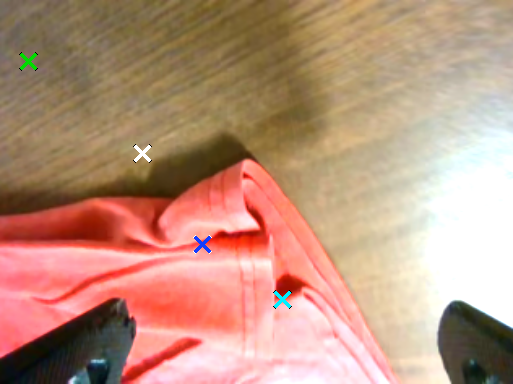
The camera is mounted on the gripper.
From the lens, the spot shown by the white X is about 6 in away.
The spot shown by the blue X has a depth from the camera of 6 in.
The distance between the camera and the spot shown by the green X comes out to 6 in.
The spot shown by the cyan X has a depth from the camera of 7 in.
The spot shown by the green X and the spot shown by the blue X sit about 4 in from each other.
